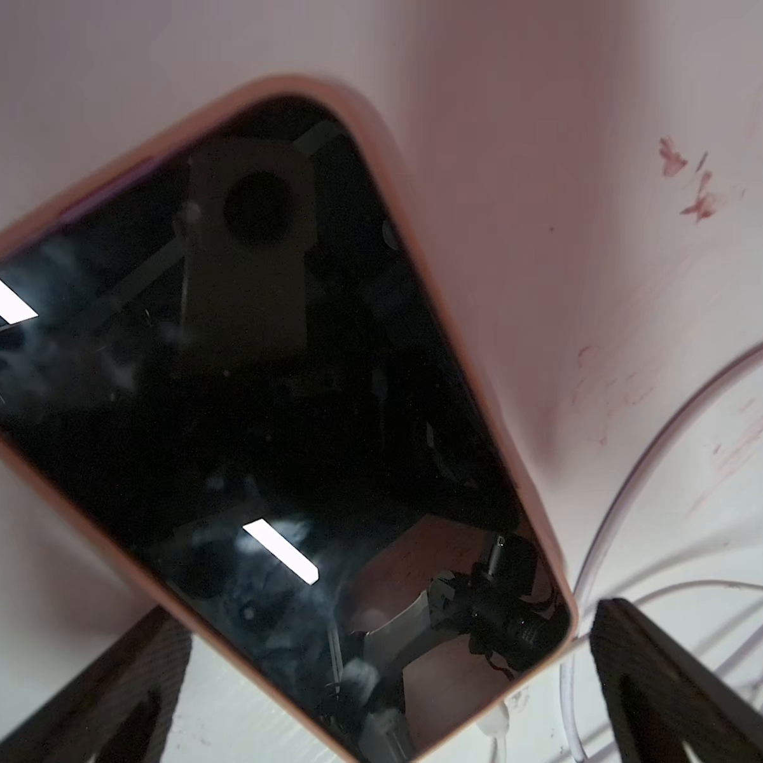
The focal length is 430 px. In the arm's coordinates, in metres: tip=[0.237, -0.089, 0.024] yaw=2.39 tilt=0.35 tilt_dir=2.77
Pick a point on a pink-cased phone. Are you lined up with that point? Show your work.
Pink-cased phone: at (247, 395)
Where the gripper would land: (381, 590)
Offset right in the picture ~ -0.025 m
Offset up in the picture ~ 0.048 m
Picture right, in the arm's axes = (cos(yaw), sin(yaw)) = (cos(2.39), sin(2.39)) = (-0.731, 0.683)
Picture up, in the arm's axes = (-sin(yaw), cos(yaw)) = (-0.683, -0.731)
Move = offset right * picture right + offset up * picture up = -0.025 * (-0.731, 0.683) + 0.048 * (-0.683, -0.731) = (-0.015, -0.052) m
Target = tip + move = (0.237, -0.089) + (-0.015, -0.052) = (0.222, -0.141) m
Distance to move = sqrt((-0.015)**2 + (-0.052)**2) = 0.054 m
Lined up (within 0.02 m)? 0.054 >= 0.02, so no
